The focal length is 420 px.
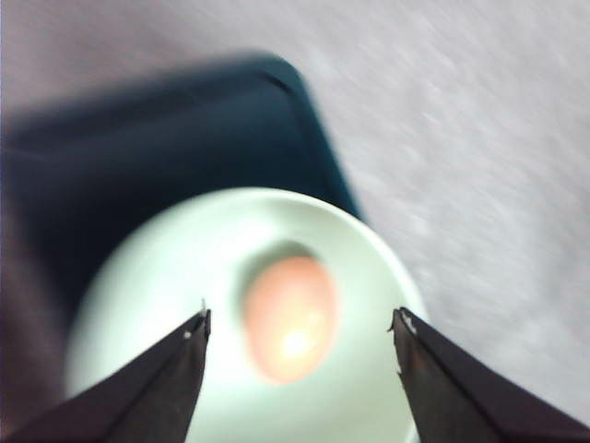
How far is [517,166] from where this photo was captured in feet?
0.953

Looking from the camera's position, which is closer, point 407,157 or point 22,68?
point 22,68

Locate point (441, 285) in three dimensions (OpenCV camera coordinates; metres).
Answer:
(0.083, 0.040, 0.261)

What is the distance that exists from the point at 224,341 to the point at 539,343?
0.206m

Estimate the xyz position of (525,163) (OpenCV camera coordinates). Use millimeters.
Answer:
(152, -40, 293)

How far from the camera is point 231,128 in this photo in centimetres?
23.1

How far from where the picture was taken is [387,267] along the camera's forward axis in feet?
0.607

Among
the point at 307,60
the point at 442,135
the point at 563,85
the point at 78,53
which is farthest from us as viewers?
the point at 563,85

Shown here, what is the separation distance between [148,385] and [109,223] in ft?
0.462

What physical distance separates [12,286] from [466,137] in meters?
0.271

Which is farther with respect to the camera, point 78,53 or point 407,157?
point 407,157

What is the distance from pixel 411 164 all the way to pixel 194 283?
0.152 metres

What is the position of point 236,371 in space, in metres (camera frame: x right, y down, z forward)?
(-0.036, 0.077, 0.216)

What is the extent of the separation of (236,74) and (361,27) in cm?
9.2

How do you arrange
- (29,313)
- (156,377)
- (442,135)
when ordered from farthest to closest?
(442,135) → (29,313) → (156,377)

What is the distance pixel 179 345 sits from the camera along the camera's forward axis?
0.336 feet

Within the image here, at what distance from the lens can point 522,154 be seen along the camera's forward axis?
293 mm

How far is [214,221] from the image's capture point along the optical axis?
17.5 centimetres

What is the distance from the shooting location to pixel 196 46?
0.765ft

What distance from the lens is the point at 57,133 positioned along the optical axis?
0.203 meters

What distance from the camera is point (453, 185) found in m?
0.273
